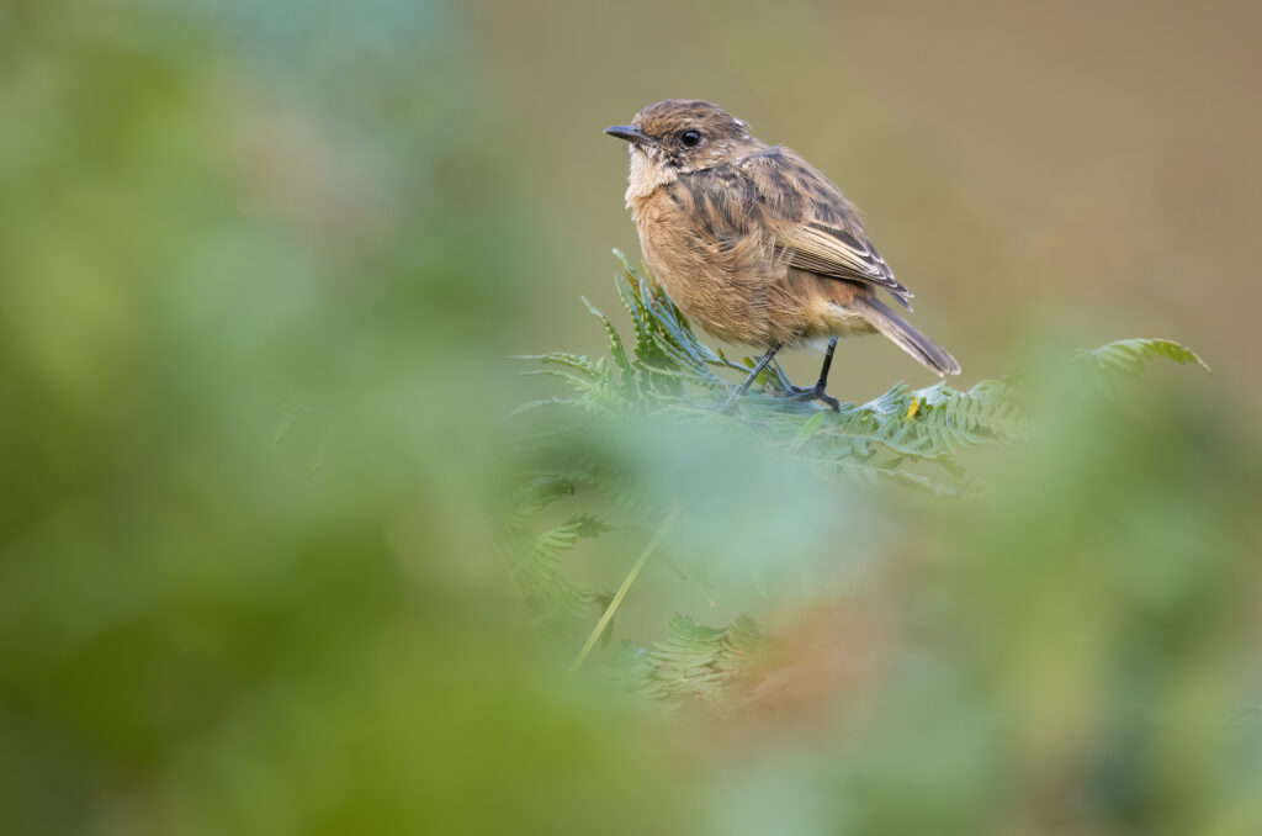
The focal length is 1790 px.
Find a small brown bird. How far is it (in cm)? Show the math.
Position in the image: (756, 241)
Edge pixels: (613, 126), (948, 374)
Apparent span = sqrt((948 - 613)**2 + (374 - 126)**2) = 417 px
Actual span ~ 11.7 cm
Distance from the camera = focal length * actual span / apparent span = 1790 * 11.7 / 417 = 50.2 cm
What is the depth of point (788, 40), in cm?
30.2
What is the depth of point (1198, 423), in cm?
23.0
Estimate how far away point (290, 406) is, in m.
0.220
